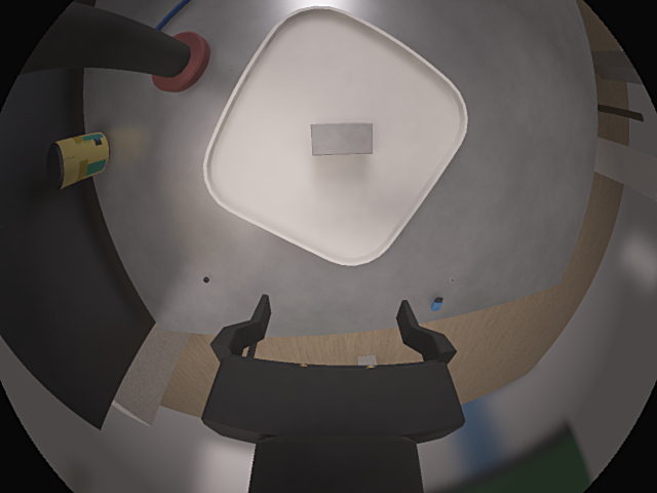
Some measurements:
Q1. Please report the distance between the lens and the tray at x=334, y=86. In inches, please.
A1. approx. 8.4 in

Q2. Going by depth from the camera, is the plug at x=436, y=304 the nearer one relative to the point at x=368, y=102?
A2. no

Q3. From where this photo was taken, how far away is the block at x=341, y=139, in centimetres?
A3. approx. 21.8 cm

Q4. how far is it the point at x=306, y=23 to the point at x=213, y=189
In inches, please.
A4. approx. 9.8 in

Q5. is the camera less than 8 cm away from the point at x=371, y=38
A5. no

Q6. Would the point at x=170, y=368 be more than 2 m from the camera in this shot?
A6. no

